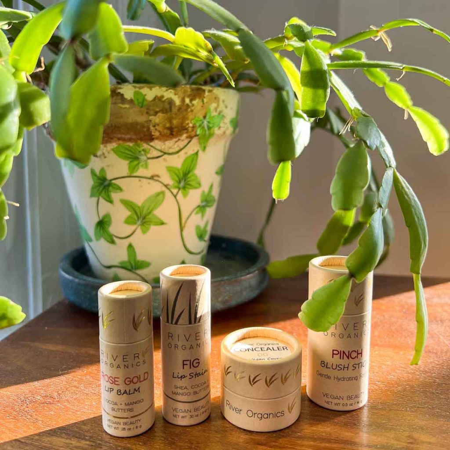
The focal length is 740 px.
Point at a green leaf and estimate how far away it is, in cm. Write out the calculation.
Location: (61, 95)
Edge pixels: (59, 144), (66, 45)
Span in the image = √((66 - 59)² + (144 - 45)²) = 99 px
Physical span ≈ 4.2 cm
Distance = focal length · physical span / span in the image = 740 · 4.2 / 99 = 31.4 cm
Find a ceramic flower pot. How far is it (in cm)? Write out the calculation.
Location: (154, 179)
Edge pixels: (108, 278), (195, 87)
Span in the image = √((195 - 108)² + (278 - 87)²) = 210 px
Physical span ≈ 13.2 cm
Distance = focal length · physical span / span in the image = 740 · 13.2 / 210 = 46.5 cm
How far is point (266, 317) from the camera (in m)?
0.496
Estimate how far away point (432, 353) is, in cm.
44.4
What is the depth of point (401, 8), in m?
0.600
